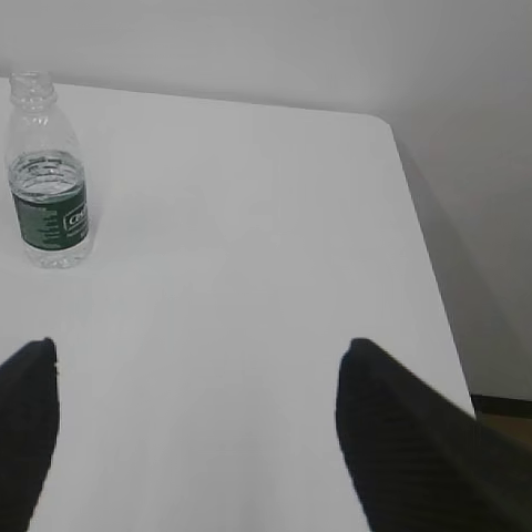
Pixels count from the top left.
(1) Is the bottle @ (44, 166)'s width under 4 cm? Yes or no?
Solution: No
